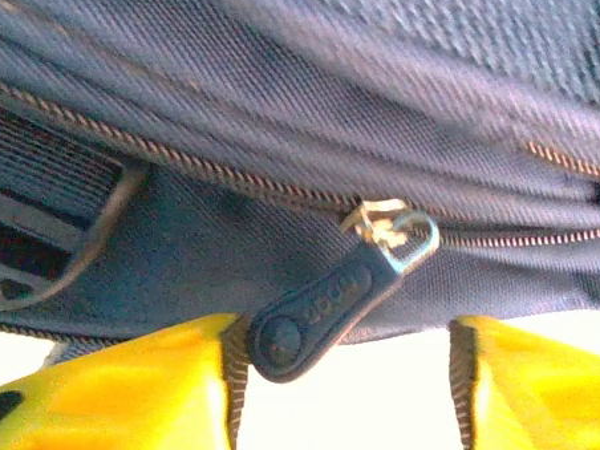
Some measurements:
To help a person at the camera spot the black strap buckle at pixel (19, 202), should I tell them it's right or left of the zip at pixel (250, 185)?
left
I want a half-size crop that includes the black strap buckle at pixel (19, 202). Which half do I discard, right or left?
right
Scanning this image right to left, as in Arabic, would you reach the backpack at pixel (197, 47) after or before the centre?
after
